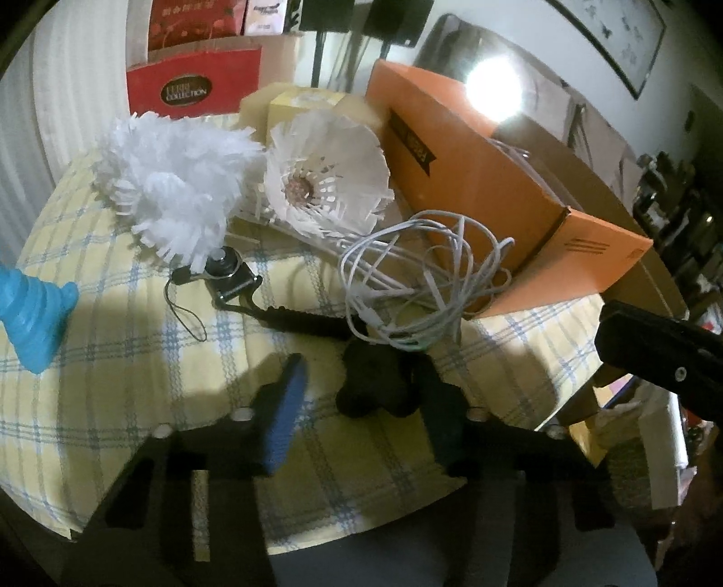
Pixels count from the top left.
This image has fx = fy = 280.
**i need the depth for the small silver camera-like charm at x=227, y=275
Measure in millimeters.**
approx. 139 millimeters

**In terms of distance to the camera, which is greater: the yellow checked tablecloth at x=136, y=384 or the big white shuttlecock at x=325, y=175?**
the big white shuttlecock

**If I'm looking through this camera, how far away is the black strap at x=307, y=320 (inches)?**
approx. 5.3 inches

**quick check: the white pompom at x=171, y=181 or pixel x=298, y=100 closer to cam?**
the white pompom at x=171, y=181

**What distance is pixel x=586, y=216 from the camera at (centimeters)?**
approx. 9.7 centimeters

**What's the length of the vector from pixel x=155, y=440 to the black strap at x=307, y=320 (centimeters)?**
approx. 8.9 centimeters

